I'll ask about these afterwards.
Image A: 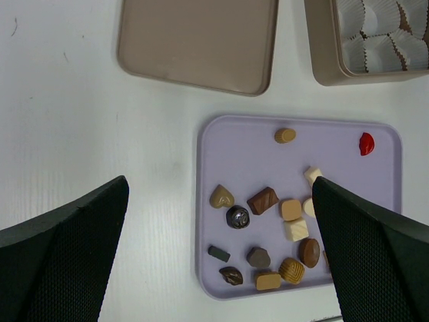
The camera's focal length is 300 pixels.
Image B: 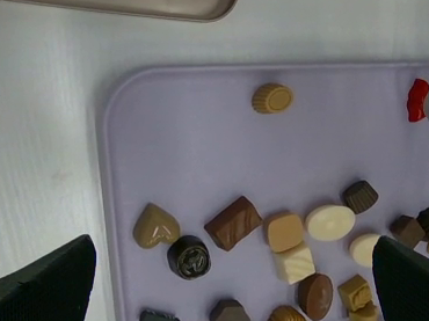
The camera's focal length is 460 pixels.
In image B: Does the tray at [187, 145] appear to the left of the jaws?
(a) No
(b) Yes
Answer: (b)
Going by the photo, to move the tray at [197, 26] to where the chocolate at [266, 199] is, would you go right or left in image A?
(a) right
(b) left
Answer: (a)
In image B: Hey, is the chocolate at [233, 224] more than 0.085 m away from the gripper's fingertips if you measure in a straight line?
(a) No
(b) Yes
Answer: (b)
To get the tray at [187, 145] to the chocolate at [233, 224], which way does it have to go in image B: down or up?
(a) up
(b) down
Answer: (b)
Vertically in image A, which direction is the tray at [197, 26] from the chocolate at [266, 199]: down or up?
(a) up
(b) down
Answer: (a)
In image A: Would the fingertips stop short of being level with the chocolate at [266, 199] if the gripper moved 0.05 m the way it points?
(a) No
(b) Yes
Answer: (b)
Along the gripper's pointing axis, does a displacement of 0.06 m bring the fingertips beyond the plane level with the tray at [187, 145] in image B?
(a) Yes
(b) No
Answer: (b)
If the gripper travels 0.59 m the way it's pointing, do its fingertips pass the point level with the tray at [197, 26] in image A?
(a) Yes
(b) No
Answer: (a)
